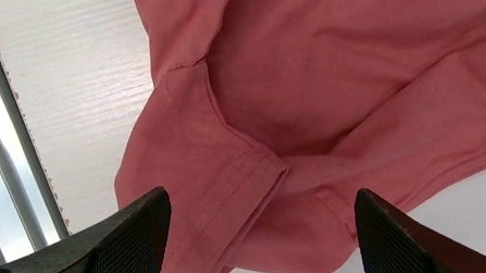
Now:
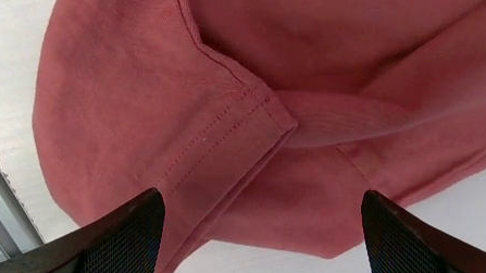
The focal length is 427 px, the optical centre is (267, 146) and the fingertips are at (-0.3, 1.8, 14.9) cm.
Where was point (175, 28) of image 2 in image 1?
[211, 119]
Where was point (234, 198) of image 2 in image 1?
[250, 227]
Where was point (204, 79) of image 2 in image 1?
[228, 147]
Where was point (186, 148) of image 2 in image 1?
[218, 192]
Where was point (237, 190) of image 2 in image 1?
[252, 220]
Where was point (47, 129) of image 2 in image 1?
[128, 185]
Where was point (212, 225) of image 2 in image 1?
[235, 250]
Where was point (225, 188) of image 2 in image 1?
[244, 218]
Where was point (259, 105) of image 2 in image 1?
[263, 157]
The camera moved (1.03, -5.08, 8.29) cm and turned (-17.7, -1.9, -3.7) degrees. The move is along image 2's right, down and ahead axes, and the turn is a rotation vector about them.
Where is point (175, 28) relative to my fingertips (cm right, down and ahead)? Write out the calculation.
Match in image 1: (211, 119)
Lens distortion: small
Corrected for the turn = (211, 119) rotated by (17.7, 1.9, 3.7) degrees = (228, -24)
Parallax in x = 228 - 175 = 53 px
Pixels from centre = 228 - 267 = -39 px
Depth = (focal length * move right - pixels from centre * move ahead) / parallax = (427 * 1.03 - (-39) * 8.29) / 53 = (439.81 - (-323.31)) / 53 = 763.12 / 53 = 14.4 cm
Right of the camera = (x - centre x) * depth / focal length = (175 - 267) * 14.4 / 427 = -3.1 cm
Down from the camera = (y - centre y) * depth / focal length = (28 - 146) * 14.4 / 427 = -4.0 cm
From the fingertips = (right, down, depth) - fingertips = (-3.1, -4.0, 14.4) - (-0.3, 1.8, 14.9) = (-2.8, -5.8, -0.5) cm
If I closed now, would that point be between the fingertips? no
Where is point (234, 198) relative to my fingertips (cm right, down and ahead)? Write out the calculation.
Match in image 1: (250, 227)
Lens distortion: small
Corrected for the turn = (250, 227) rotated by (17.7, 1.9, 3.7) degrees = (263, 93)
Parallax in y = 93 - 198 = -105 px
Pixels from centre = 93 - 146 = -53 px
Depth = (focal length * move down - pixels from centre * move ahead) / parallax = (427 * (-5.08) - (-53) * 8.29) / (-105) = (-2169.16 - (-439.37)) / (-105) = -1729.79 / (-105) = 16.5 cm
Right of the camera = (x - centre x) * depth / focal length = (234 - 267) * 16.5 / 427 = -1.3 cm
Down from the camera = (y - centre y) * depth / focal length = (198 - 146) * 16.5 / 427 = 2.0 cm
From the fingertips = (right, down, depth) - fingertips = (-1.3, 2.0, 16.5) - (-0.3, 1.8, 14.9) = (-1.0, 0.2, 1.6) cm
If I closed now, would that point be between the fingertips? maybe
